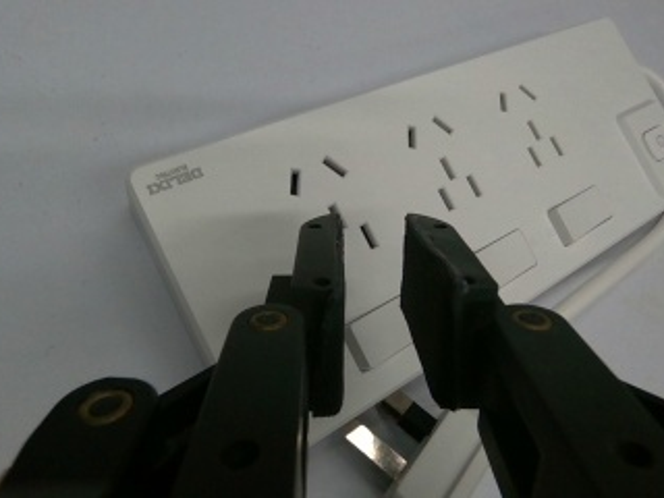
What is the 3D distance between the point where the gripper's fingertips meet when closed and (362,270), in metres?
0.021

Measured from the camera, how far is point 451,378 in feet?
0.262

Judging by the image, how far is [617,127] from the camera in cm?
17.9

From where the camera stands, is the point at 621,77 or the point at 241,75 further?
the point at 621,77

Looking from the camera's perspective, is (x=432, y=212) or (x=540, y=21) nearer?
(x=432, y=212)

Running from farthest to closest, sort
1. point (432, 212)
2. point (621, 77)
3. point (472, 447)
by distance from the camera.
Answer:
point (621, 77) → point (432, 212) → point (472, 447)

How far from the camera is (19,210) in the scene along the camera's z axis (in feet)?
0.430

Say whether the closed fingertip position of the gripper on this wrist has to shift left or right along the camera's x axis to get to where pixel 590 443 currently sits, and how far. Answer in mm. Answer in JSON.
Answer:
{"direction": "right", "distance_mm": 17}

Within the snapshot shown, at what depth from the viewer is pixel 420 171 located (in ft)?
0.479

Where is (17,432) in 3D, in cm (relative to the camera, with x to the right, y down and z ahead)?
(-8.2, 4.8, 11.9)

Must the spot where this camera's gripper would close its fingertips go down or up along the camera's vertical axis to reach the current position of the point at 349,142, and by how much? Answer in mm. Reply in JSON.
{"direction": "up", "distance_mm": 35}

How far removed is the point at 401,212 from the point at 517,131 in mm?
60

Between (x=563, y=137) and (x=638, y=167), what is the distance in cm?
3.8

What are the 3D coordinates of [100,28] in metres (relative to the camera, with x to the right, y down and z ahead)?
(-0.076, -0.073, 0.150)

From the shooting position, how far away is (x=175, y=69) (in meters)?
0.155

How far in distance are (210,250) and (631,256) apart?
17.1 centimetres

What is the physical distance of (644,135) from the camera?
0.180 metres

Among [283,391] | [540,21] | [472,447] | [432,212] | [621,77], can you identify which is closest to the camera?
[283,391]

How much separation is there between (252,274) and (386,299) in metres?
0.040

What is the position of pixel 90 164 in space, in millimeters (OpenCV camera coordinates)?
(-74, -26, 140)

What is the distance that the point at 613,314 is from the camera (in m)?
0.188

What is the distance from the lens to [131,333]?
132 millimetres

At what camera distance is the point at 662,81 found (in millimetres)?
220

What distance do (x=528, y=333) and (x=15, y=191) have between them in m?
0.140

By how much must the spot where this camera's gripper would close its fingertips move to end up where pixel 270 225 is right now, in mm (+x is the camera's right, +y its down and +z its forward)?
(-30, -9, 16)

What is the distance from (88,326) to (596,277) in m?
0.183

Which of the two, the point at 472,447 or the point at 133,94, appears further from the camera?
the point at 133,94
